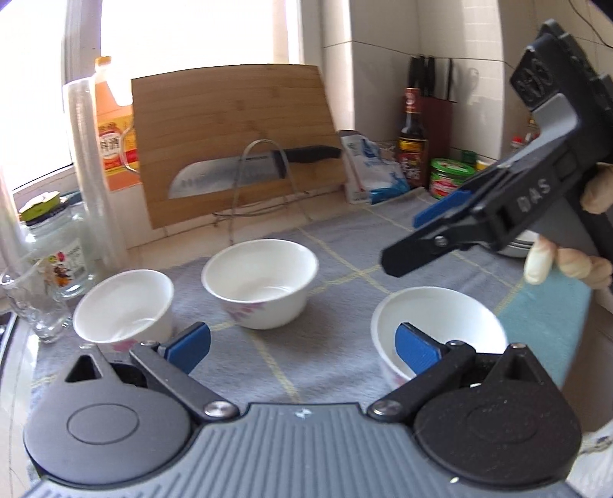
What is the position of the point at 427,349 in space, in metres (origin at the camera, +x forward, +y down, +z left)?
(0.099, 0.036, -0.048)

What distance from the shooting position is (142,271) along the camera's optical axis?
0.263 meters

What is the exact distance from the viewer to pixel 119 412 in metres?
0.048

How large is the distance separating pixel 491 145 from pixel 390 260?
605 millimetres

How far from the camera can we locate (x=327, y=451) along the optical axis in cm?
4.6

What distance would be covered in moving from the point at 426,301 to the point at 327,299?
0.109 meters

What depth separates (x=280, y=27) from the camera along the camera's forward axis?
1.715 feet

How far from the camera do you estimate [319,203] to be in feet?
1.838

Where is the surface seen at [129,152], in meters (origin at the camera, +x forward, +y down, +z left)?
(0.370, -0.166, 0.278)

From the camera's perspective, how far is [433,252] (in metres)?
0.127

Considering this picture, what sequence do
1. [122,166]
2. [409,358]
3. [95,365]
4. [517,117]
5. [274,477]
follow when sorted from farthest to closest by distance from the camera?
[517,117] > [122,166] > [409,358] > [95,365] > [274,477]

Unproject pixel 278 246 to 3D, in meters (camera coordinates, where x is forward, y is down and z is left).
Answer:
(0.308, -0.010, 0.028)

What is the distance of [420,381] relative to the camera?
70mm

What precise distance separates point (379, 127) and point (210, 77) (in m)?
0.407

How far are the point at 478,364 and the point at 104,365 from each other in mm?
125

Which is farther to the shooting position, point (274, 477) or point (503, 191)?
point (503, 191)

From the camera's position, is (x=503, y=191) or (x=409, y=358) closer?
(x=503, y=191)

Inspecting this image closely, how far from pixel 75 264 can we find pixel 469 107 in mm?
838

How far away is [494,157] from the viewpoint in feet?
1.728

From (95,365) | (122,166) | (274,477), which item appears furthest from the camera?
(122,166)

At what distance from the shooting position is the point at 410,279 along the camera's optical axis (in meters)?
0.323

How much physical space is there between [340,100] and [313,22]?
21.8cm

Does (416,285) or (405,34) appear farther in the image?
(405,34)
